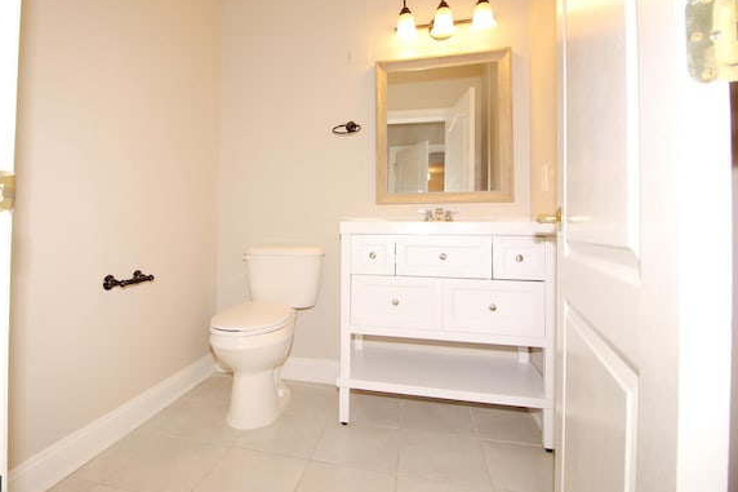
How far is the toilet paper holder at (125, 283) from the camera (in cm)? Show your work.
Edge pixels: (101, 283), (153, 275)
Real size ≈ 23.0 cm
Size in the image = sqrt((153 - 101)^2 + (283 - 275)^2) = 53 px
Focal length ≈ 340 px
Depth = focal length * real size / size in the image = 340 * 23.0 / 53 = 147.5 cm
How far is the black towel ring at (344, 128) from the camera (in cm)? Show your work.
Edge pixels: (331, 131), (361, 125)
Real size ≈ 18.0 cm
Size in the image = sqrt((361 - 331)^2 + (131 - 125)^2) = 31 px
Depth = focal length * real size / size in the image = 340 * 18.0 / 31 = 197.4 cm
